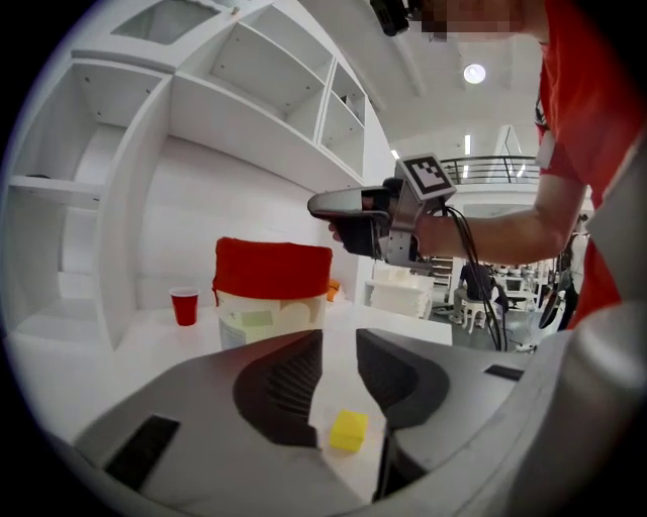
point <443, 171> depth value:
154 millimeters.
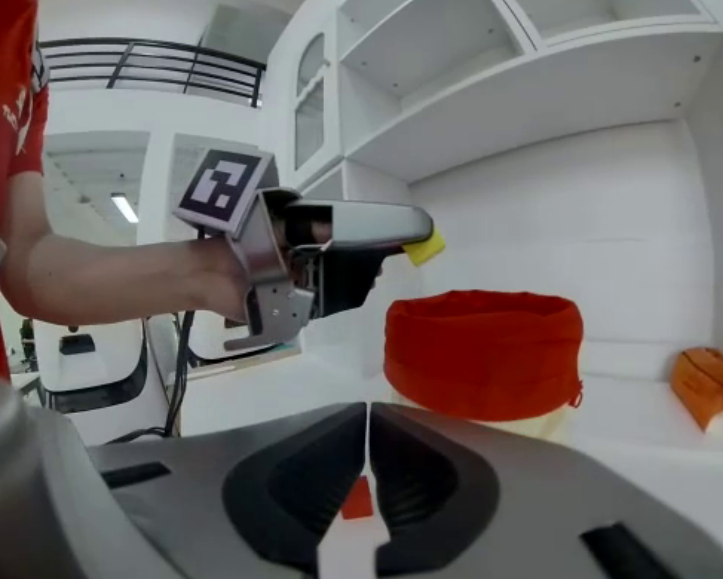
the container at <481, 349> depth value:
118 millimeters.
